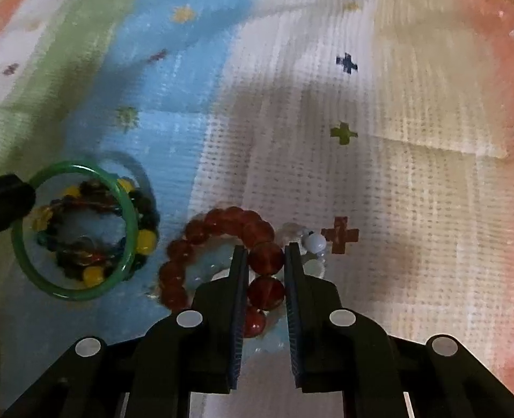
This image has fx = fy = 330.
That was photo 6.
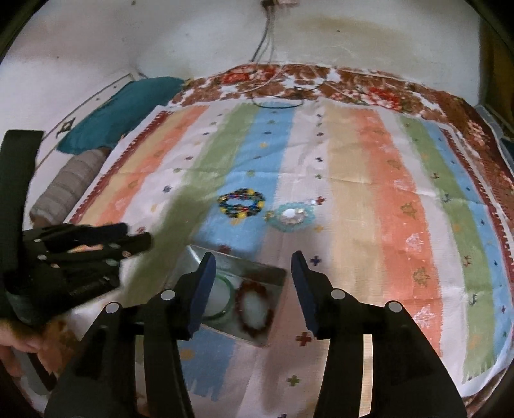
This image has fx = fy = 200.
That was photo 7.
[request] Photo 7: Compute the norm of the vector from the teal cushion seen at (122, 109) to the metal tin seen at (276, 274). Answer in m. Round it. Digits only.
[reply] 0.91
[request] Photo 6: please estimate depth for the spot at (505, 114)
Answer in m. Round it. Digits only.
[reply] 0.18
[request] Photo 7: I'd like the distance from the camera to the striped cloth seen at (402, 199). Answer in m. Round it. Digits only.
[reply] 0.32
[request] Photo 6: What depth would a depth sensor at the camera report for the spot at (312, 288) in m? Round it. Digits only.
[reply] 0.09
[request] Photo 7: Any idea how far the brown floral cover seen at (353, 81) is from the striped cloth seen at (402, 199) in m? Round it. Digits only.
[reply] 0.63
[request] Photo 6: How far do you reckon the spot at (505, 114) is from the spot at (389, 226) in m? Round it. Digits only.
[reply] 0.13
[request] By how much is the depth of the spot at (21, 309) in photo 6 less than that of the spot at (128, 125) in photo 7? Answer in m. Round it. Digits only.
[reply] 0.48
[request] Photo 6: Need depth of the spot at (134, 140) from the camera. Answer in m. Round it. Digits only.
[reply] 0.20
